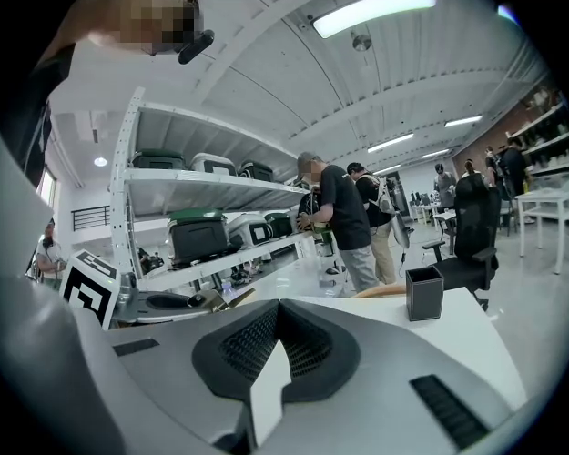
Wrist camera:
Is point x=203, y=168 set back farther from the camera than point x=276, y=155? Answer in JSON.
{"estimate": false}
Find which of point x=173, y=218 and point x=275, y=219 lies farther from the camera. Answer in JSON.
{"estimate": "point x=275, y=219"}
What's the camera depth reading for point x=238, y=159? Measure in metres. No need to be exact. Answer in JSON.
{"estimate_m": 1.14}
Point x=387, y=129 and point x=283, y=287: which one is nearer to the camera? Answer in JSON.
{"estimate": "point x=283, y=287"}
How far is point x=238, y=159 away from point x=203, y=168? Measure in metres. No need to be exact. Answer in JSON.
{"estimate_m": 0.55}
